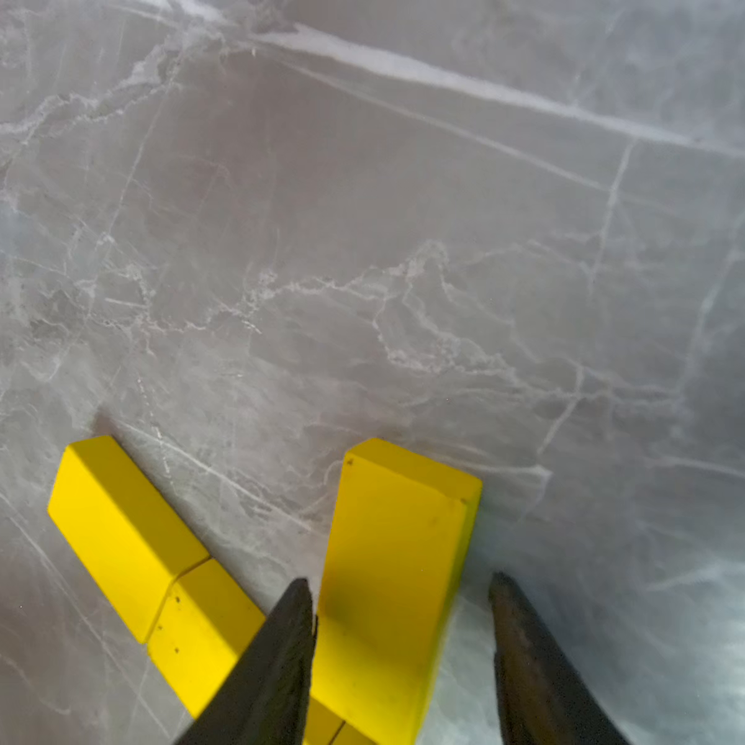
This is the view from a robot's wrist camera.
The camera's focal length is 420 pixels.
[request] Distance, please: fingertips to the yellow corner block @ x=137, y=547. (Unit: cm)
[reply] I'd put it at 9.2 cm.
